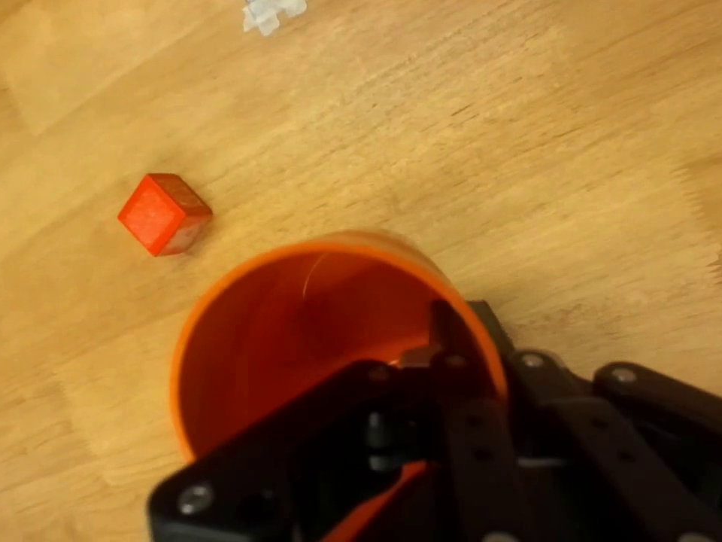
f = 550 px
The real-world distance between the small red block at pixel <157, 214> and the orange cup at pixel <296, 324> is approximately 17 cm.
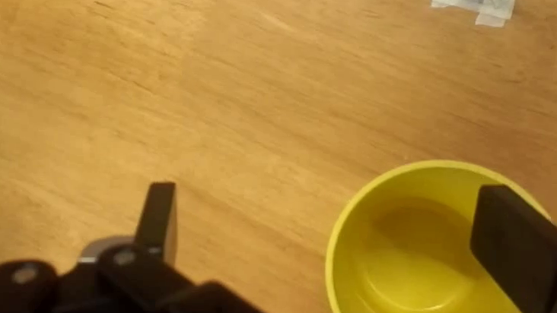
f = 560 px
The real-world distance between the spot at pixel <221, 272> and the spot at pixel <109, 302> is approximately 18 cm.
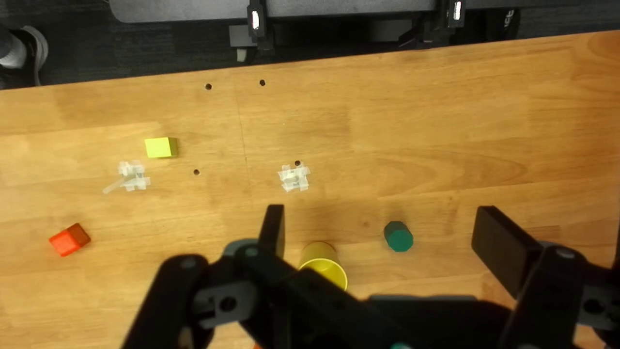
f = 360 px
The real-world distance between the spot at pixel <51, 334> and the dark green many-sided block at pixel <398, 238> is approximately 62 cm.
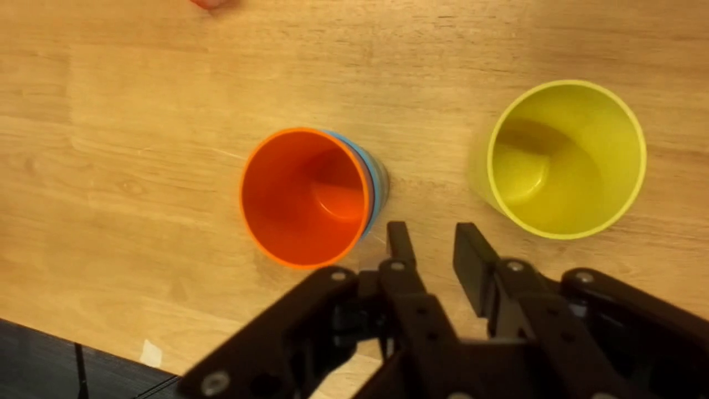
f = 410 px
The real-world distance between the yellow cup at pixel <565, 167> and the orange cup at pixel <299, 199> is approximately 17 cm.
